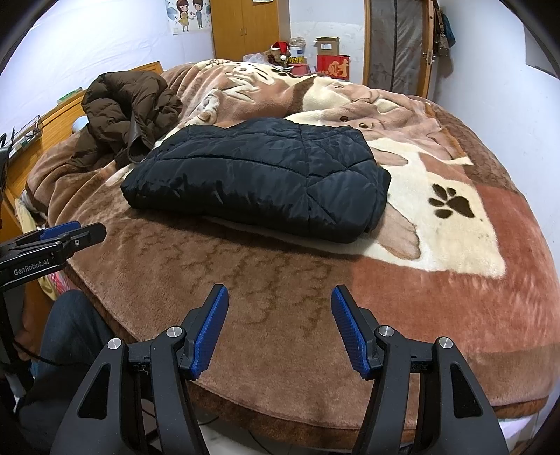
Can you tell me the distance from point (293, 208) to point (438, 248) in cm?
26.6

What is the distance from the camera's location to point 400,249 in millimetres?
310

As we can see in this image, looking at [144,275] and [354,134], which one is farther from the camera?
[354,134]

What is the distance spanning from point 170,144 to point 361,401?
57.6cm

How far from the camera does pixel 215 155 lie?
319 mm

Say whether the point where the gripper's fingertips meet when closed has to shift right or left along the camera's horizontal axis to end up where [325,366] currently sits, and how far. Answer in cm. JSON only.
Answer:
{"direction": "right", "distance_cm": 4.9}

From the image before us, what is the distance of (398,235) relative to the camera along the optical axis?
32.8 centimetres

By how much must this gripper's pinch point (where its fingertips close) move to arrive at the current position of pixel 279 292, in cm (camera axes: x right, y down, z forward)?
(0.1, 3.7, 13.9)

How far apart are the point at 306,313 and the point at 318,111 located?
2.204 ft

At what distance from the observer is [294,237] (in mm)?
339

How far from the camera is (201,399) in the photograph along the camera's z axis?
0.576 ft

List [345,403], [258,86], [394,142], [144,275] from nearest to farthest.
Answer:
[345,403] → [144,275] → [394,142] → [258,86]

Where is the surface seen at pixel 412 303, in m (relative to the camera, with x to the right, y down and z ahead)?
(0.182, 0.093, 0.240)

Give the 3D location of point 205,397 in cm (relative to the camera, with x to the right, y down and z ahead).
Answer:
(-8.1, 17.9, 17.7)

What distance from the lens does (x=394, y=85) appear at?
216.2cm

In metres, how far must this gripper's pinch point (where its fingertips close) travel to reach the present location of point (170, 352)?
0.08

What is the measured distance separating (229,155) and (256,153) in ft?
0.14

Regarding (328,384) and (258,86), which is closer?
(328,384)

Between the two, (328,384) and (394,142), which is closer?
(328,384)

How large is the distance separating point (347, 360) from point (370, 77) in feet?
10.69

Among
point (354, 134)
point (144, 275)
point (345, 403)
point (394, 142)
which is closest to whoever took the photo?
point (345, 403)

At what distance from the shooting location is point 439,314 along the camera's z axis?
219mm

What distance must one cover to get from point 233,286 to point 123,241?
0.793 ft

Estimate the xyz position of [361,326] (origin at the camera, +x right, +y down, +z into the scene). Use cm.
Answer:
(3.4, 3.7, 7.8)

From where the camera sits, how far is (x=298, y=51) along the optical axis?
1.90 meters

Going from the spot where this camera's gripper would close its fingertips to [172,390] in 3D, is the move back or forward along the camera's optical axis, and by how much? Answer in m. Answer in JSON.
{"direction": "back", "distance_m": 0.083}

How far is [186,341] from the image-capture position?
7.0 cm
